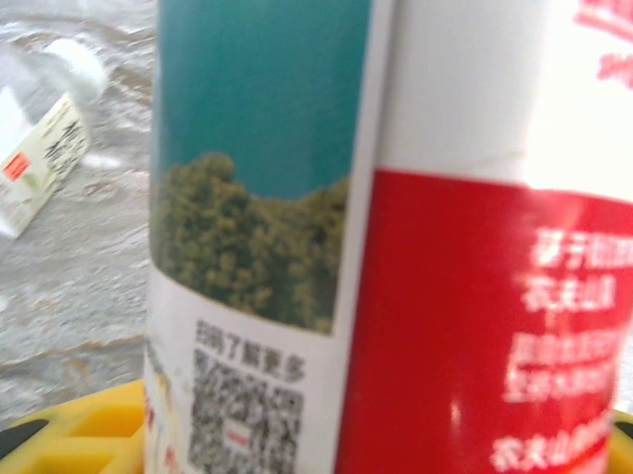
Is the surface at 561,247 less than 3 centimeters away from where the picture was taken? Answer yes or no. No
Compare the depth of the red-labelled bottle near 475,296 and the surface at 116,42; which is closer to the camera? The red-labelled bottle near 475,296
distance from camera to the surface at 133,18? About 35.2 centimeters
